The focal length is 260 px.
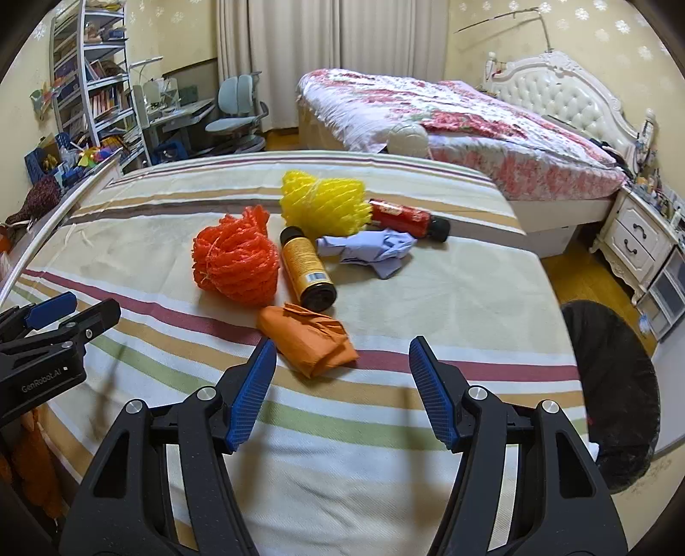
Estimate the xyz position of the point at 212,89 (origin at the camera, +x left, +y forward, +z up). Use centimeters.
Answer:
(131.1, 191.2, 188.4)

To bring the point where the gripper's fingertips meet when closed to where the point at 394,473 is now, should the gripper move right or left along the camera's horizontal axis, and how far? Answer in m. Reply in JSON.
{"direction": "right", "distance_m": 0.022}

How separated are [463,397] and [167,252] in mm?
249

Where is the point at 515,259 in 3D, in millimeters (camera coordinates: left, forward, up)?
(-153, 200, 15)

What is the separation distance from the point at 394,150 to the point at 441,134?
0.524 feet

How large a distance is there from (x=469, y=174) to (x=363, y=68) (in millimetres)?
2674

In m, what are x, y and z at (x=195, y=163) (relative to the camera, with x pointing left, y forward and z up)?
(0.257, 0.378, 0.197)

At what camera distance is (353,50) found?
1.933m

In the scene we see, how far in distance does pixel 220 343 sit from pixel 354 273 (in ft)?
0.333

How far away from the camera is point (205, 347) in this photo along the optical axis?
140 millimetres

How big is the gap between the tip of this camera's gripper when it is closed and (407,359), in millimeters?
37

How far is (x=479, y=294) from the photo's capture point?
0.172m

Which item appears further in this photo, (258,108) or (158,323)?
(258,108)

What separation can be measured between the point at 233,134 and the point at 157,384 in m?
2.651

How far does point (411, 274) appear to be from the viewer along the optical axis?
184 millimetres

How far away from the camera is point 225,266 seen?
5.27 inches

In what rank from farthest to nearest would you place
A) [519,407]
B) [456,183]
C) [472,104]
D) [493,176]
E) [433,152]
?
[472,104], [493,176], [433,152], [456,183], [519,407]

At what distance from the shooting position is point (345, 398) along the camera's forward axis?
0.123 meters

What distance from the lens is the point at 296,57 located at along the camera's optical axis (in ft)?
6.164

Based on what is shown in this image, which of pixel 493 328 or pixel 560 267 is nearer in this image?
pixel 493 328

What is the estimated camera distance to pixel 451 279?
0.596 ft

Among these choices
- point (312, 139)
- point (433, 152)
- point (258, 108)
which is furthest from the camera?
point (258, 108)

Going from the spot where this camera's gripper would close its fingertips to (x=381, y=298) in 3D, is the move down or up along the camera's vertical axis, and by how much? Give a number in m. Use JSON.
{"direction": "up", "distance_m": 0.022}

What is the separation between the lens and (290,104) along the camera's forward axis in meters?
2.242

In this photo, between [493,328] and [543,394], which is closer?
[543,394]

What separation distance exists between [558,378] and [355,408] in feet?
0.448

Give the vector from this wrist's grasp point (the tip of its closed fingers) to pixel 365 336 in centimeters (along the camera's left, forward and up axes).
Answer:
(-1.2, 2.0, 0.2)
